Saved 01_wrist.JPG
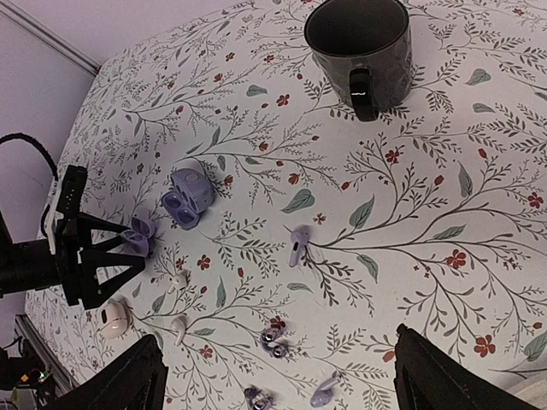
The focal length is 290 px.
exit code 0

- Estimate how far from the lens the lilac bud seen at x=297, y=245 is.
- Roughly 248 millimeters from the viewpoint.
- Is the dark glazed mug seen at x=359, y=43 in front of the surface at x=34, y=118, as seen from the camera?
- Yes
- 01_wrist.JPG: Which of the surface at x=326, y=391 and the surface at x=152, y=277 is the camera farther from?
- The farther one is the surface at x=152, y=277.
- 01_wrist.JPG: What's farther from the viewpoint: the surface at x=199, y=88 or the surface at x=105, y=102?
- The surface at x=105, y=102 is deeper.
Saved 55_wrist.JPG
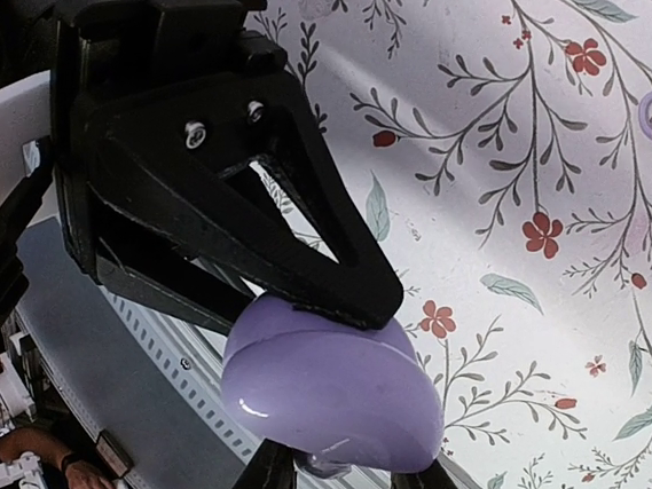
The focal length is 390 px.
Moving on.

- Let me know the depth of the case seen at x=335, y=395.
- The depth is 66 millimeters.
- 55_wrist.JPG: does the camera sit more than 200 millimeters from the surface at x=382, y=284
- No
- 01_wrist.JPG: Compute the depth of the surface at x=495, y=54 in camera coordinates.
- About 220 millimeters from the camera.
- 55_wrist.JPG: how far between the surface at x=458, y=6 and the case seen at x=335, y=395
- Just about 147 millimeters.
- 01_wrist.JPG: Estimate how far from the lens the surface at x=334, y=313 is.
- Roughly 229 millimeters from the viewpoint.
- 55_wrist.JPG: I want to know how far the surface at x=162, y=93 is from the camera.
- Roughly 81 millimeters from the viewpoint.
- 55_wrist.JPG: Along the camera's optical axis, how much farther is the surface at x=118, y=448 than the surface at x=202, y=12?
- That's about 387 millimeters.
